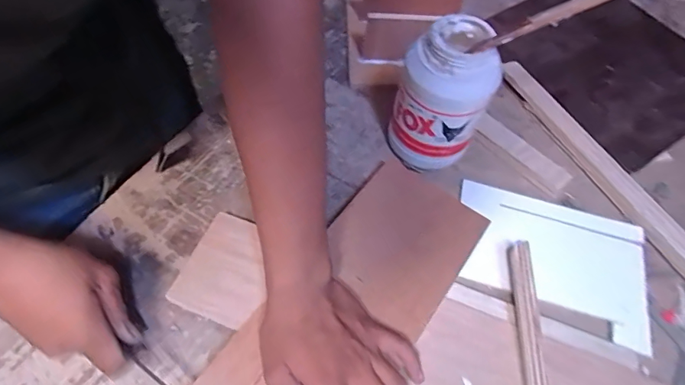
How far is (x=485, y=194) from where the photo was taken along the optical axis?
0.500 m

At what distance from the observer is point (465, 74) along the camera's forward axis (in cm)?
40.1

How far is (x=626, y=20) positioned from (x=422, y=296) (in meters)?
0.605

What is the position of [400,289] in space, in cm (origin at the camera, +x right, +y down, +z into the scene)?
(5.5, 9.3, 42.0)

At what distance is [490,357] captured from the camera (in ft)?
1.293

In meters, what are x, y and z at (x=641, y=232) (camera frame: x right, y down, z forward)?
(0.330, 0.044, 0.482)

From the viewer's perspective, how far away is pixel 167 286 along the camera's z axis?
432mm

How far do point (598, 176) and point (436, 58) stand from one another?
0.263m

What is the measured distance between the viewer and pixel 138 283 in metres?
0.431

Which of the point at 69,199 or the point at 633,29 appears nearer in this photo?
the point at 69,199

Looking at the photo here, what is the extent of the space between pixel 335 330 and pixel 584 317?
26.0 centimetres

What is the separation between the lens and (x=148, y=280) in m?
0.434

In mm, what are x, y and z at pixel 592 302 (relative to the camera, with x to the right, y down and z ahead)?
(254, 112, 445)

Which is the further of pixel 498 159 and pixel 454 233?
pixel 498 159

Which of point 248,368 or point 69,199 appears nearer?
point 248,368

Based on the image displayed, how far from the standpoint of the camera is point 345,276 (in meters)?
0.419

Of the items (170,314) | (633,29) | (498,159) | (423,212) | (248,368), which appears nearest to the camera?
(248,368)

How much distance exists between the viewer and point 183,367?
1.286 feet

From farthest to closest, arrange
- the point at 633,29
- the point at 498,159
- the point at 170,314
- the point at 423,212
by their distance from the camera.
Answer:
the point at 633,29 > the point at 498,159 > the point at 423,212 > the point at 170,314

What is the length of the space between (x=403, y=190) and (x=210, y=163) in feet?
0.738

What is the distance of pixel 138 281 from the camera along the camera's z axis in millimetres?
432

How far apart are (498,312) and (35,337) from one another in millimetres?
392

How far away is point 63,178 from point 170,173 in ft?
0.354
